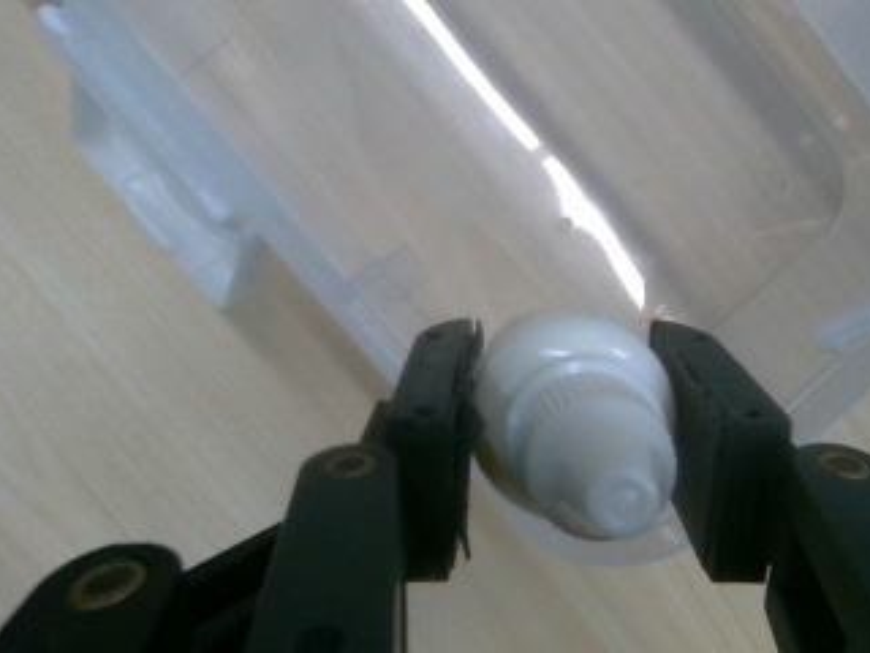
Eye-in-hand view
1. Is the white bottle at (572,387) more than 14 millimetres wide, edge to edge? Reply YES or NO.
YES
